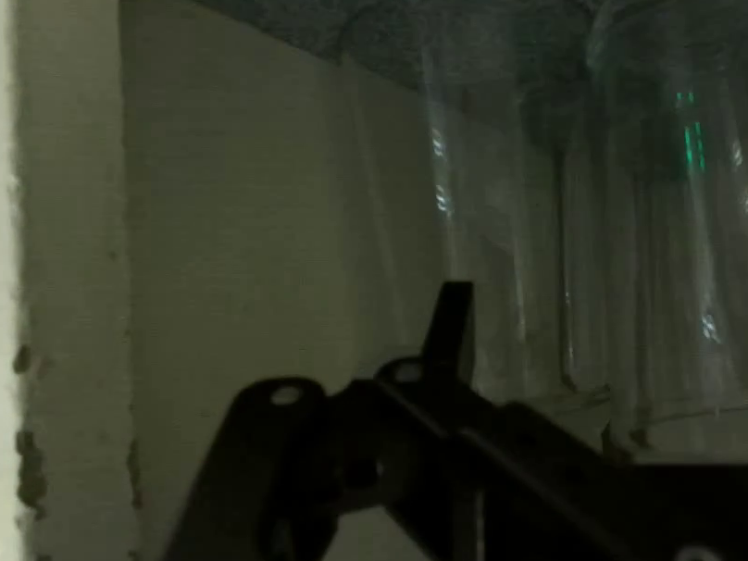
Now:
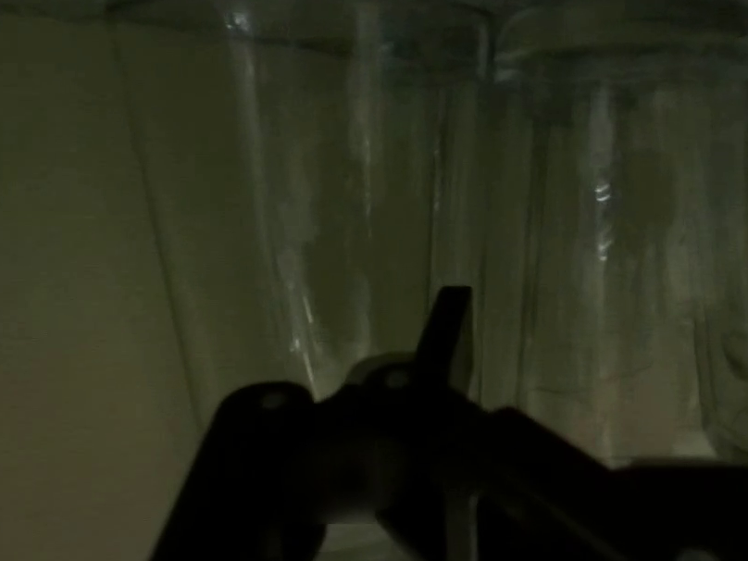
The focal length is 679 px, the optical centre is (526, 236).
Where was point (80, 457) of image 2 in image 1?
[306, 345]
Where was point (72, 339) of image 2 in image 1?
[306, 256]
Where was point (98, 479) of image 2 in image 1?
[316, 368]
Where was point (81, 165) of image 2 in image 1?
[317, 143]
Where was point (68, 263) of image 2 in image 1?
[306, 203]
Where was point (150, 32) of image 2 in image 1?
[361, 70]
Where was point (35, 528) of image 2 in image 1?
hidden
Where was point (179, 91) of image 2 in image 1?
[377, 109]
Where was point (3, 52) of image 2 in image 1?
[280, 63]
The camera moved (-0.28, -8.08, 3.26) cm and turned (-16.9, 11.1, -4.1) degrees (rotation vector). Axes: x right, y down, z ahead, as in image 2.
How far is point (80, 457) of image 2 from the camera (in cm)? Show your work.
Same point in image 1: (306, 345)
Lens distortion: small
With the camera's turn undone = (306, 345) rotated by (16.9, -11.1, 4.1) degrees = (148, 121)
Shift in y = 121 - 457 = -336 px
Pixels from centre = 121 - 236 = -115 px
Depth = (focal length * move down - pixels from centre * move ahead) / shift = (679 * (-8.08) - (-115) * 3.26) / (-336) = (-5486.32 - (-374.9)) / (-336) = -5111.42 / (-336) = 15.2 cm
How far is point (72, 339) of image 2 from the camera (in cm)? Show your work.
Same point in image 1: (306, 256)
Lens distortion: small
With the camera's turn undone = (306, 256) rotated by (16.9, -11.1, 4.1) degrees = (142, 20)
Shift in y = 20 - 339 = -319 px
Pixels from centre = 20 - 236 = -216 px
Depth = (focal length * move down - pixels from centre * move ahead) / shift = (679 * (-8.08) - (-216) * 3.26) / (-319) = (-5486.32 - (-704.16)) / (-319) = -4782.16 / (-319) = 15.0 cm
